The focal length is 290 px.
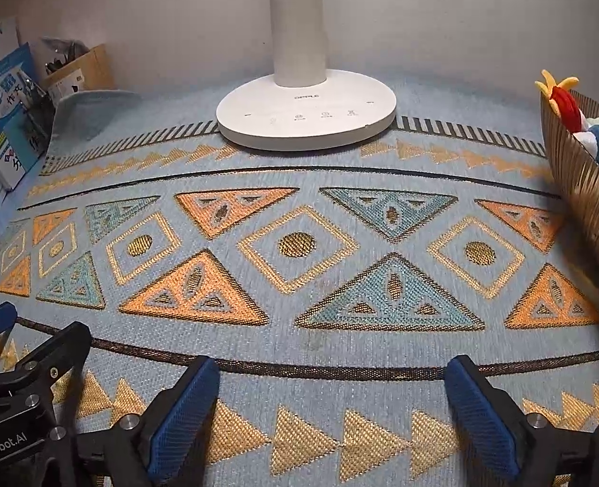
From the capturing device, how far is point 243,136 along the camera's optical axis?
0.677 feet

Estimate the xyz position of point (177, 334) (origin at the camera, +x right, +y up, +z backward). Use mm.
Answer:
(-60, -42, -128)

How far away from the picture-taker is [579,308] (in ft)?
0.356

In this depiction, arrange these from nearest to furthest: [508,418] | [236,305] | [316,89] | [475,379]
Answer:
1. [508,418]
2. [475,379]
3. [236,305]
4. [316,89]

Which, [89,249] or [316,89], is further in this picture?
[316,89]

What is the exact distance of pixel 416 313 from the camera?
12.3 cm

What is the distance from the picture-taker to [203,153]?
0.737 feet

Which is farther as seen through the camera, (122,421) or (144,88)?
(144,88)

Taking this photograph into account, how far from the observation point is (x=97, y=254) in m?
0.169

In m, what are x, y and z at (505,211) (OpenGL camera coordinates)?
(0.134, 0.025, -0.159)

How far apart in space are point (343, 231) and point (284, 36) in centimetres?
19.5

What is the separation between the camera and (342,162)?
7.76 inches

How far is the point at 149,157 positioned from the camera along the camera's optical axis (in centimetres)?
23.7

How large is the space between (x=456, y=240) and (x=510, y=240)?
0.039 metres

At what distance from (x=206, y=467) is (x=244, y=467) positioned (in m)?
0.017

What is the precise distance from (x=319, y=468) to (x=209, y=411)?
0.051 m

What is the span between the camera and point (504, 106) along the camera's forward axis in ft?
0.863

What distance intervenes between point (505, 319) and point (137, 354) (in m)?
0.184

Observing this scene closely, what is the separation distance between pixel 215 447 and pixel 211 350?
0.043 m

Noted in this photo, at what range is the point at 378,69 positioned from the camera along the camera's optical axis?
293 millimetres

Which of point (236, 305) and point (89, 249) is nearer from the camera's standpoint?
point (236, 305)

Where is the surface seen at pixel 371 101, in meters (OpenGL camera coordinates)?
(0.057, 0.122, -0.224)

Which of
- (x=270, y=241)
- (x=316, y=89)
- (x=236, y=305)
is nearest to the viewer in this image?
(x=236, y=305)
